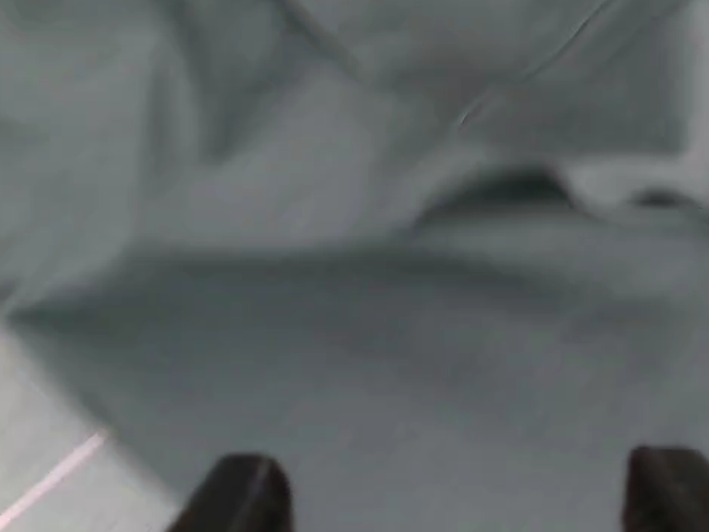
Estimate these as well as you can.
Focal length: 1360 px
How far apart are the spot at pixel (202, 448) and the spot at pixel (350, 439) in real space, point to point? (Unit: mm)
Approximately 32 mm.
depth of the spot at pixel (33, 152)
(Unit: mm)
The camera is 293 mm from the spot at pixel (33, 152).
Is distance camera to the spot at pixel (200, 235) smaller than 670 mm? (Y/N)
Y
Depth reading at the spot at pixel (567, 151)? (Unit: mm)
Roughly 299 mm from the viewpoint.
